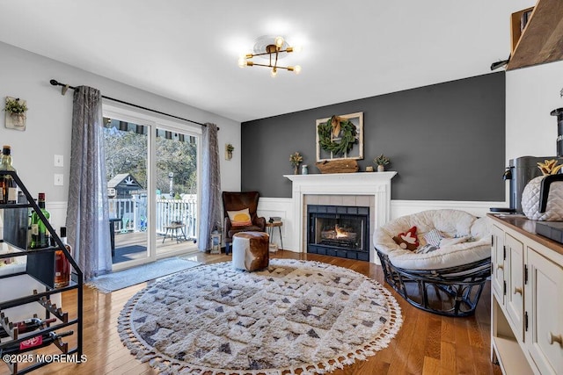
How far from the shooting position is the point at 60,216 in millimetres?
3021

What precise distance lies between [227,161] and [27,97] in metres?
2.99

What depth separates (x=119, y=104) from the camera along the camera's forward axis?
142 inches

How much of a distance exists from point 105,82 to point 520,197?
14.4 feet

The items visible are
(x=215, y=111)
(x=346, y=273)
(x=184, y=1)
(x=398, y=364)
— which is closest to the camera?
(x=398, y=364)

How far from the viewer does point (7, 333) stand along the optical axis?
4.98 feet

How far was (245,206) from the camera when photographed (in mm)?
5109

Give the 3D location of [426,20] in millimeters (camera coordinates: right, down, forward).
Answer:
(1234, -1425, 2281)

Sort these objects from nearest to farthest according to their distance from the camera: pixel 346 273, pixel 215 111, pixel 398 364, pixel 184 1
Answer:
pixel 398 364
pixel 184 1
pixel 346 273
pixel 215 111

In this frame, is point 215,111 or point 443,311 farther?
point 215,111

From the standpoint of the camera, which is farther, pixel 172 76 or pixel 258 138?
pixel 258 138

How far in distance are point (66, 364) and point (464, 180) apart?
170 inches

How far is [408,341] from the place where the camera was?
1916 mm

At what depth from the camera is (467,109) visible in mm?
3475

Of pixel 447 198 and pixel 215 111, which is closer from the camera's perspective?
pixel 447 198

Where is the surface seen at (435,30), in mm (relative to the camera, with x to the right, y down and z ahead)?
(1393, -1421, 2414)

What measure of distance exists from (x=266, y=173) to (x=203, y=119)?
1542mm

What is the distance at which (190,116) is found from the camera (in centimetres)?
461

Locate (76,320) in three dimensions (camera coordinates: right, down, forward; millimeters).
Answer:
(-1239, 807, 1614)

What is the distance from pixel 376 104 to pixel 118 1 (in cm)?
344

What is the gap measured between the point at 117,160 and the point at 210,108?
5.81ft

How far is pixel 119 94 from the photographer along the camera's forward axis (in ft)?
11.8

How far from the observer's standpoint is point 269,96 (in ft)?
13.6
